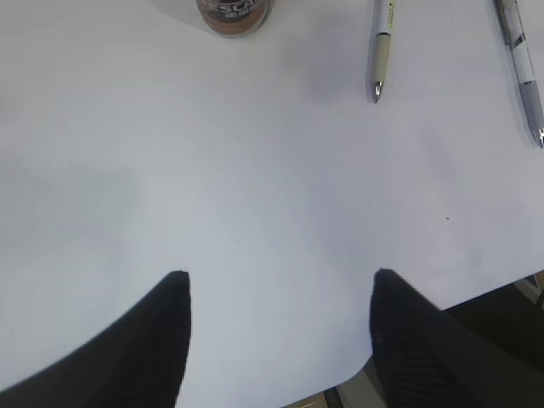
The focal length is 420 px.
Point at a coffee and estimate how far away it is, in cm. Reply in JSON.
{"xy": [231, 17], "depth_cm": 30.2}
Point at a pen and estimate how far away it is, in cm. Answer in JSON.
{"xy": [528, 89], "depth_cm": 34.7}
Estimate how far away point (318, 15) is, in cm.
34.9
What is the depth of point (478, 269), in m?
0.348
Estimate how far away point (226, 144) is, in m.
0.345
